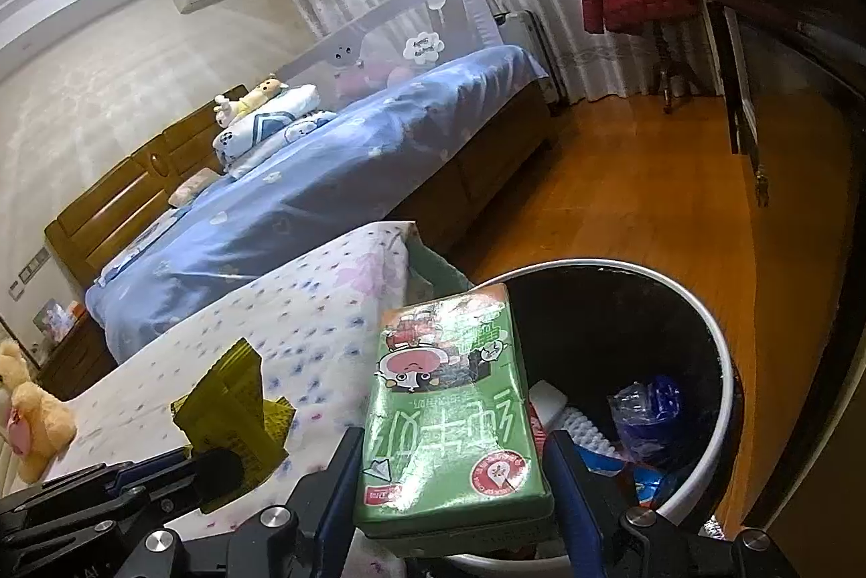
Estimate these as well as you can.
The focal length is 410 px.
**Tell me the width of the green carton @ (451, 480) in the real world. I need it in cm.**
4.5

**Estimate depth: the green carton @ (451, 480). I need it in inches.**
3.8

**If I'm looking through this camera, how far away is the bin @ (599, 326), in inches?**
10.7

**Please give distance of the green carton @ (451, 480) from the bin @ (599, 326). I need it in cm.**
20.7

